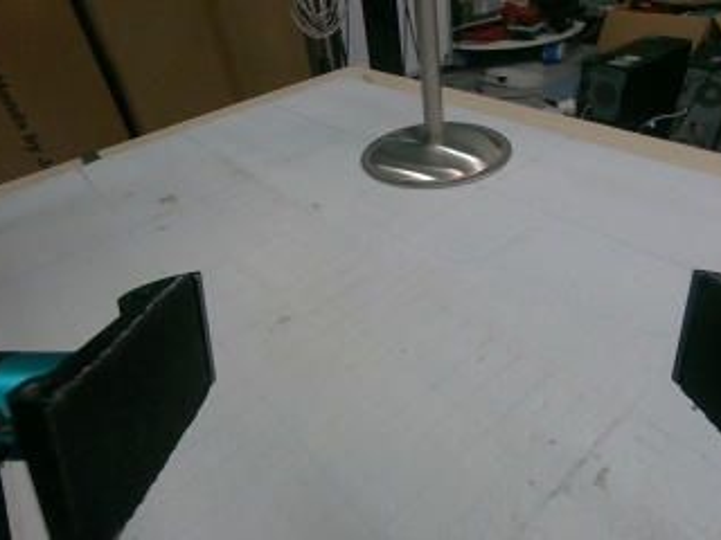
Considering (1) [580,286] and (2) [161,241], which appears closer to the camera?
(1) [580,286]

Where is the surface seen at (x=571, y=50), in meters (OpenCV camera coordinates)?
(1.330, -1.386, 2.996)

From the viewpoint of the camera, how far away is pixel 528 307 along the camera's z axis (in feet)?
0.96

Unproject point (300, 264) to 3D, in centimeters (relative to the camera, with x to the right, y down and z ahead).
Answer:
(-4.3, -0.4, 36.5)

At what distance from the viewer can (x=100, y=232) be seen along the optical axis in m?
0.45

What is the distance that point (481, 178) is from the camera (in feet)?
1.41

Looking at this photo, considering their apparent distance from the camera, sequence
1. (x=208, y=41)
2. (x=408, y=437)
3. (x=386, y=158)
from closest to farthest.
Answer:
(x=408, y=437) → (x=386, y=158) → (x=208, y=41)

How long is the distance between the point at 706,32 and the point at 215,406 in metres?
2.67

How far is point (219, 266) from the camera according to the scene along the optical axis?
0.38 meters

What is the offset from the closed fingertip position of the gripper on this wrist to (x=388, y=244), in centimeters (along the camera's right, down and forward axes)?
(0.6, -2.6, 25.8)

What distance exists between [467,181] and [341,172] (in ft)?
0.41

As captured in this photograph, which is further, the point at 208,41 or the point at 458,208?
the point at 208,41

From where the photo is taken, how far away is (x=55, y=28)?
5.552 ft

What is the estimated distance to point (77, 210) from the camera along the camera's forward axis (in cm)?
49.7

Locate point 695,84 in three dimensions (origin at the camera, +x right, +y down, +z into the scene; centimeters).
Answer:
(104.6, -58.2, 145.9)

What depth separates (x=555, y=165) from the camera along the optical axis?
1.410 ft

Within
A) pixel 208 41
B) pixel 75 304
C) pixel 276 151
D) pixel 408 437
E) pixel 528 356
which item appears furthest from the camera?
pixel 208 41

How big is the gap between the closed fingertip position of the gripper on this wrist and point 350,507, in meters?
0.14

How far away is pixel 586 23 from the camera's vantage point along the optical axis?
295.4 centimetres

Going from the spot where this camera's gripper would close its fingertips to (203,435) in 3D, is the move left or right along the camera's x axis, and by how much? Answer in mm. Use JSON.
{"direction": "left", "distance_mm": 95}

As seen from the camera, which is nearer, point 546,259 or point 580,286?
point 580,286

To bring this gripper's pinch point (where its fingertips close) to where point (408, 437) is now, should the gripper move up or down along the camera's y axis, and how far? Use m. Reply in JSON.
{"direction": "down", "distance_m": 0.075}

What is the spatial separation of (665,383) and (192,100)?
2038mm

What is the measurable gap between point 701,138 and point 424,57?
149.8cm

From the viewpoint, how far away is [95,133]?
191.0 cm

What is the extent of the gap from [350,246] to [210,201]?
6.68 inches

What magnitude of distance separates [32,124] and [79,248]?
5.585ft
